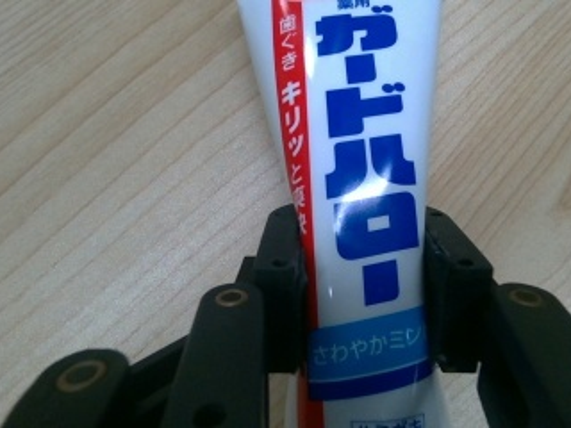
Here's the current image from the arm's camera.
depth of the spot at (368, 93) (inches): 3.3
distance from camera to the tube at (364, 161) (inches): 3.3
camera range to the spot at (207, 32) (inches): 5.0
the spot at (537, 177) rearward offset from the spot at (341, 227) (inches): 1.4
